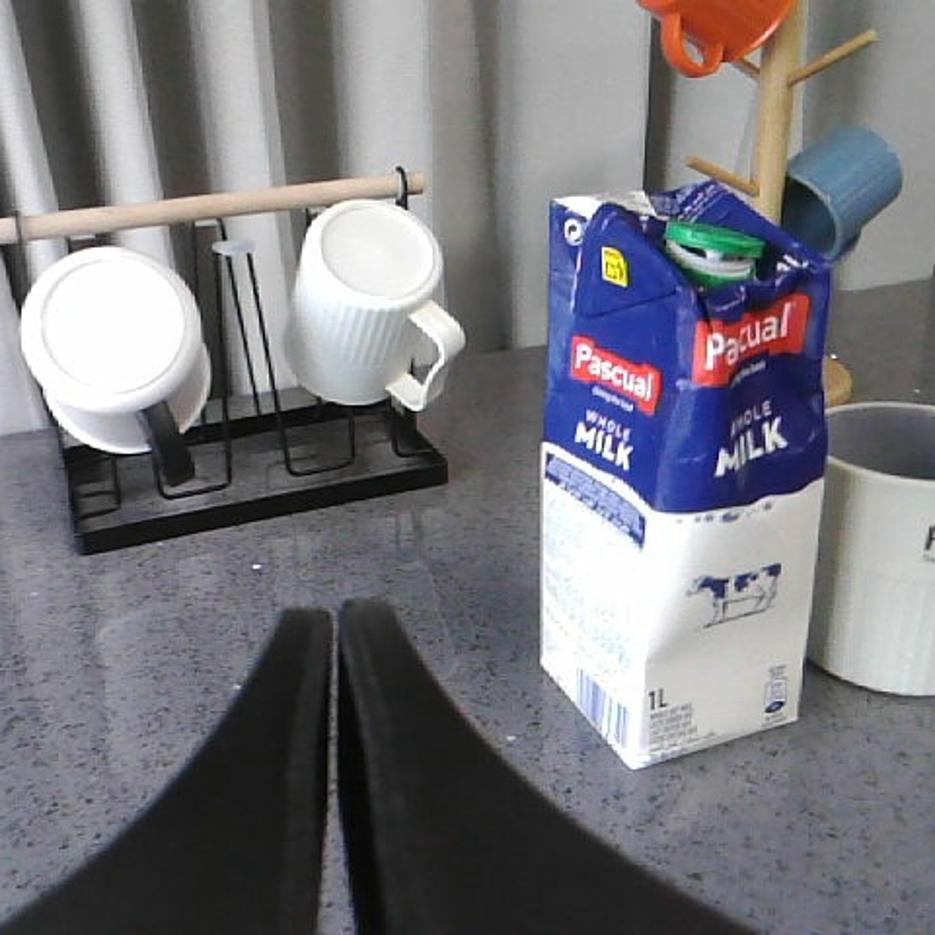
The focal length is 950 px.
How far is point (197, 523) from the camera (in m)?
0.536
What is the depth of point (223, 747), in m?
0.080
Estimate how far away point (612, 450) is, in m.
0.334
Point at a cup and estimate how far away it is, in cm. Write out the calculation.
Location: (893, 628)
Edges: (893, 404), (893, 692)
Size in the image = 692 - 404 = 288 px
Physical size ≈ 11.7 cm
Depth = focal length * physical size / size in the image = 950 * 11.7 / 288 = 38.6 cm
